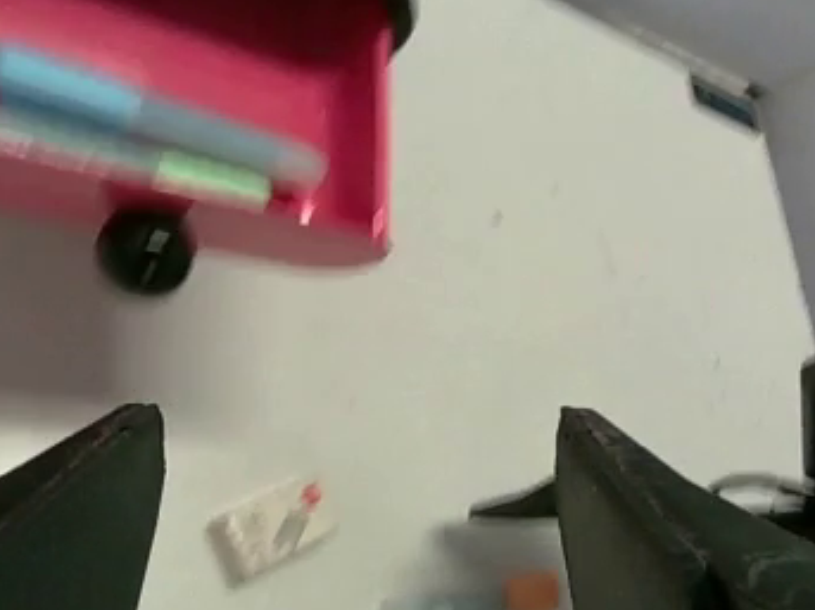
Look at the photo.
1. Which one's further back, the white eraser or the light blue highlighter near (22, 77)?
white eraser
